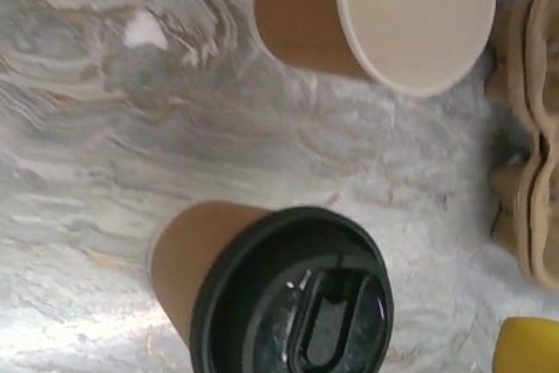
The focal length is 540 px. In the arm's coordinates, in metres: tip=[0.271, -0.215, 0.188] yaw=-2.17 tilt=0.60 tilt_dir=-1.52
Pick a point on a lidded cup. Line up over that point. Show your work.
Lidded cup: at (197, 273)
Spot straight below the gripper: (42, 194)
Error right in the image ~ 0.044 m
Error up in the image ~ -0.022 m
Image right, in the arm's axes = (cos(yaw), sin(yaw)) = (cos(-2.17), sin(-2.17)) = (-0.564, -0.826)
Image up, in the arm's axes = (-sin(yaw), cos(yaw)) = (0.826, -0.564)
Move = error right * image right + error up * image up = 0.044 * (-0.564, -0.826) + (-0.022) * (0.826, -0.564) = (-0.043, -0.024) m
New position = tip + move = (0.271, -0.215) + (-0.043, -0.024) = (0.228, -0.239) m
Length of the move = sqrt((-0.043)**2 + (-0.024)**2) = 0.049 m
Lined up before moving (within 0.02 m)? 0.049 >= 0.02, so no
